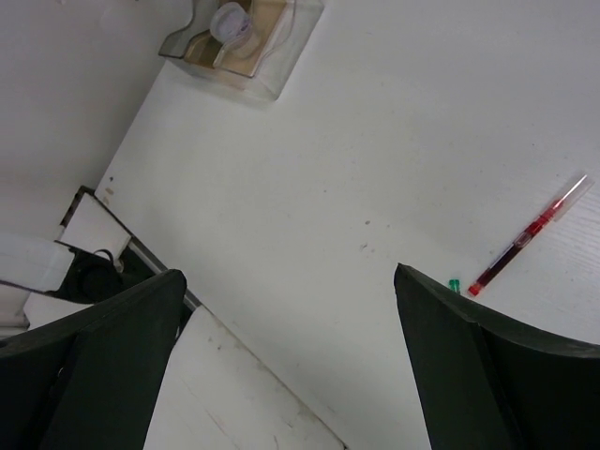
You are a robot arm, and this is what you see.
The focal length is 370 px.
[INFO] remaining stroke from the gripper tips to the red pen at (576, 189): 0.15 m
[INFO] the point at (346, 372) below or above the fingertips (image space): below
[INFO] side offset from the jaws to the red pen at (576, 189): right: 0.25 m
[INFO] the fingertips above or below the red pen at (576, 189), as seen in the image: below
